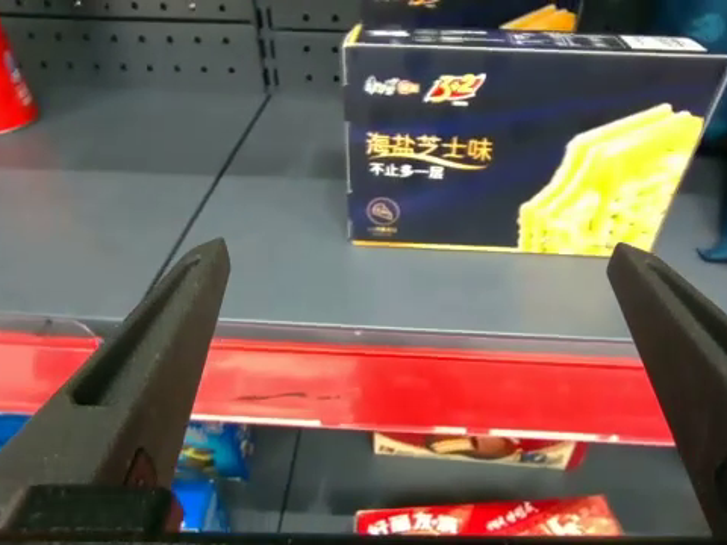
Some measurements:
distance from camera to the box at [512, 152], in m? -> 0.234 m
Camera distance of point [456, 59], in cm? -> 21.2 cm
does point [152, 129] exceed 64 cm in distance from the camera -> no
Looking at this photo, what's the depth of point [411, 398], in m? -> 0.235 m
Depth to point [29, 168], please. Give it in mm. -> 345 mm
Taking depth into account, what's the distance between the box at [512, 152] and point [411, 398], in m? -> 0.128 m
